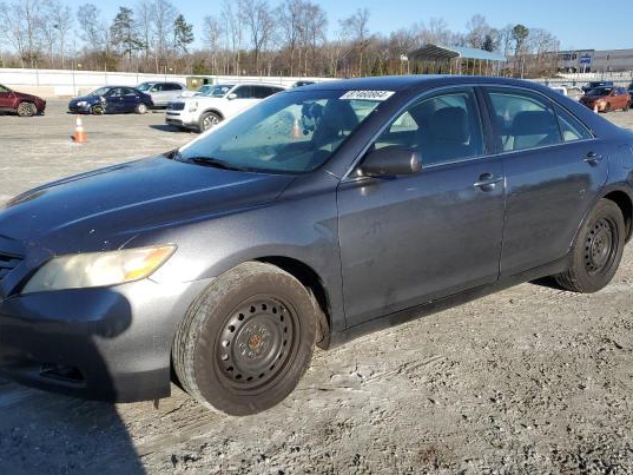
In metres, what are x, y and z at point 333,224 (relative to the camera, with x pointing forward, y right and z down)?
(3.02, 0.08, -0.07)

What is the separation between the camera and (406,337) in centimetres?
389

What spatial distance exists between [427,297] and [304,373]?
2.94 ft

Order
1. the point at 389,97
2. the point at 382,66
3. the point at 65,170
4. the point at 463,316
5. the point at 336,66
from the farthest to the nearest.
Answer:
1. the point at 336,66
2. the point at 382,66
3. the point at 65,170
4. the point at 463,316
5. the point at 389,97

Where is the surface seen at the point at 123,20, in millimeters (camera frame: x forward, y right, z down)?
(77119, -25163, -28216)

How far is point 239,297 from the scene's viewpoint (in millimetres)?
2717

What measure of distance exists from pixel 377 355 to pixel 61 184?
7.12ft

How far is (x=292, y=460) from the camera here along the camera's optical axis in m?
2.58

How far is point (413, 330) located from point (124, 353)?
83.3 inches

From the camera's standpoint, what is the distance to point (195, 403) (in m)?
3.08

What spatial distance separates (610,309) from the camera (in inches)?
174

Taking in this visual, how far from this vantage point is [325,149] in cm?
332

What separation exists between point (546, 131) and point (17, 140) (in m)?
15.0

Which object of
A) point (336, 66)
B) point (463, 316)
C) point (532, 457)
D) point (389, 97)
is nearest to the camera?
point (532, 457)

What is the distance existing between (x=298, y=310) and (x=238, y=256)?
0.46 m

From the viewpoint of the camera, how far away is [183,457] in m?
2.59

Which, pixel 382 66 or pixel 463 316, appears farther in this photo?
pixel 382 66

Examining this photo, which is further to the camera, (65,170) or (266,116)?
(65,170)

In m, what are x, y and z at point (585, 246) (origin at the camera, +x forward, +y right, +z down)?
(4.48, 2.04, 0.07)

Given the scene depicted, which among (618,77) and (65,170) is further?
(618,77)

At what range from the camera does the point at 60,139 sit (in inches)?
639

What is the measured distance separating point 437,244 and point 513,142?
1053 mm

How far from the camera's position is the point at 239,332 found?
2792 mm
